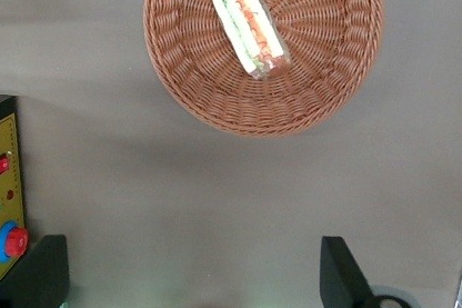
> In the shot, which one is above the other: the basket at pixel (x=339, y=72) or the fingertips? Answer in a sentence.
The basket at pixel (x=339, y=72) appears above the fingertips in the shot.
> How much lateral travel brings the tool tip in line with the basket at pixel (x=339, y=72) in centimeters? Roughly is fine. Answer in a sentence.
The horizontal offset in the image from the tool tip to the basket is 16 cm right.
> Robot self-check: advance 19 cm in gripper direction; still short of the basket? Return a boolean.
True
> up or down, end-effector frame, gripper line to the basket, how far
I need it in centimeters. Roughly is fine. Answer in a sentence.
According to the wrist camera, the basket sits relative to the claw's center line at 3 cm up.
